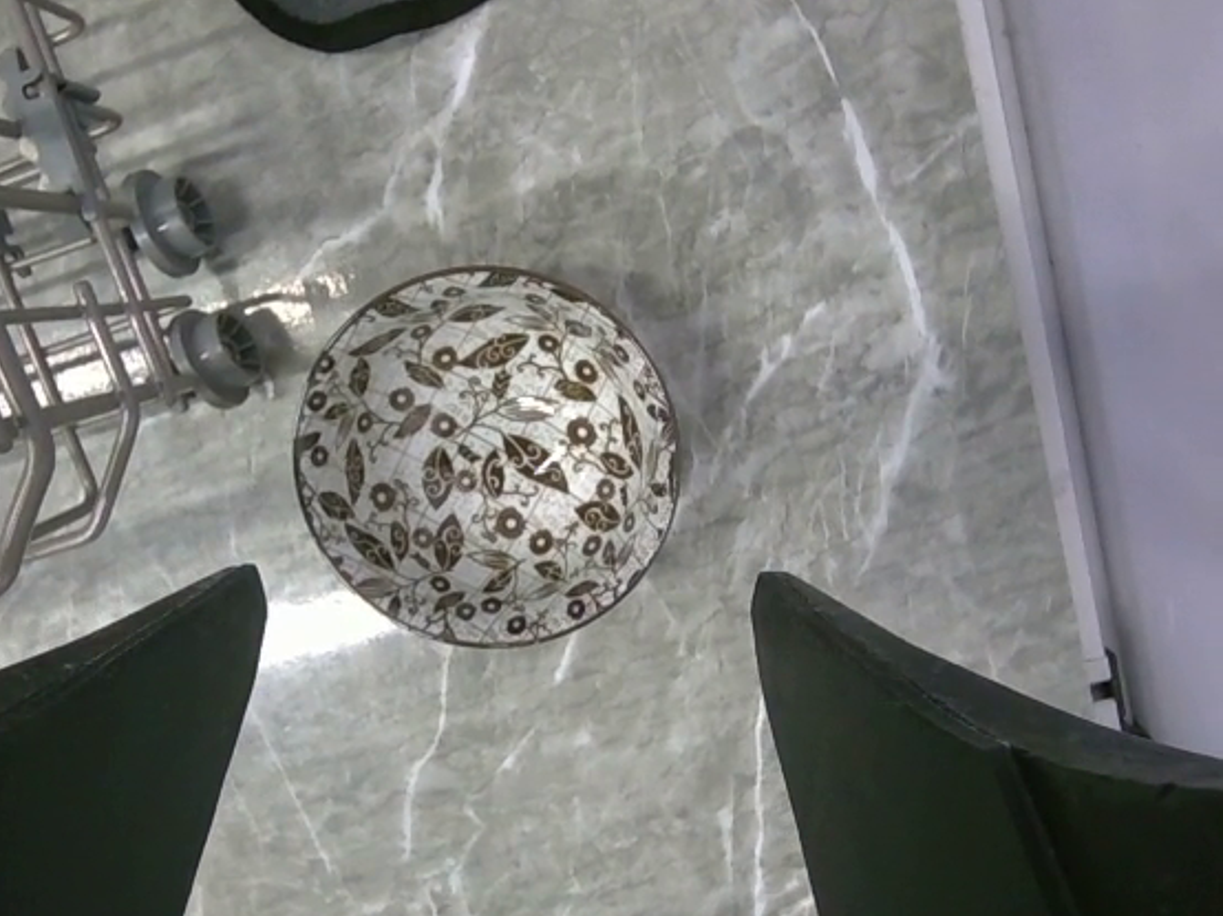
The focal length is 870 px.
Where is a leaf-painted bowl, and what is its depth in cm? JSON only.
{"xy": [488, 431], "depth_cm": 30.9}
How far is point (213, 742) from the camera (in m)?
0.127
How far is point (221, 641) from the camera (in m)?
0.131
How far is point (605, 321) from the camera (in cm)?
25.1
